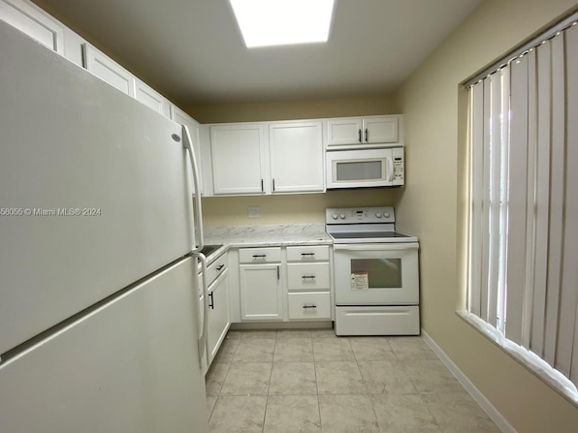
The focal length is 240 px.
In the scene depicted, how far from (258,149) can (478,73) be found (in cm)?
182

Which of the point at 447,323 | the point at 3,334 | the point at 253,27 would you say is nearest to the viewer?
the point at 3,334

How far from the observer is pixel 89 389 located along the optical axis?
0.51 m

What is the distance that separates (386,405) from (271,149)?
2.26 meters

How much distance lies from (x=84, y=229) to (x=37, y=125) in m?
0.21

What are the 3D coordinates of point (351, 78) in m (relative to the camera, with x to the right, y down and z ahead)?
(0.59, -1.30, 2.20)

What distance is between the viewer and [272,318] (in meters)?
2.33

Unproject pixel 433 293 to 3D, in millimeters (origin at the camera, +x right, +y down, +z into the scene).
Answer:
(1195, 628, 1939)

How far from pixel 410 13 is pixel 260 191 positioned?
180 centimetres

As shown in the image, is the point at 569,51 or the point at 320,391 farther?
the point at 320,391

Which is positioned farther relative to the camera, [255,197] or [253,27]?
[255,197]

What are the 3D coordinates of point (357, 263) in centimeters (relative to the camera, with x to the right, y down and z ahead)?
(65, 44, 222)

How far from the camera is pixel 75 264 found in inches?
19.3

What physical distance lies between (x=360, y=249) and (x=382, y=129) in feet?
4.10

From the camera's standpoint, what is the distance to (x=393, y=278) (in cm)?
219

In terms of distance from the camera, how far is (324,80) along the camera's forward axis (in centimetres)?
221

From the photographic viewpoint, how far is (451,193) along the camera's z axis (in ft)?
5.37

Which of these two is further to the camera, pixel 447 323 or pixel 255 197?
pixel 255 197

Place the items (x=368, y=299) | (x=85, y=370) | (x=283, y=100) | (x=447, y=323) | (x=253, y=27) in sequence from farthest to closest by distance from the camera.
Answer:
(x=283, y=100)
(x=368, y=299)
(x=447, y=323)
(x=253, y=27)
(x=85, y=370)

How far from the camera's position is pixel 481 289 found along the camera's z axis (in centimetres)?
146

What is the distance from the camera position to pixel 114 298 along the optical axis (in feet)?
1.98

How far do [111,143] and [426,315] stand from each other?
2467 mm

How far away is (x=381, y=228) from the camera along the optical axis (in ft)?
8.73
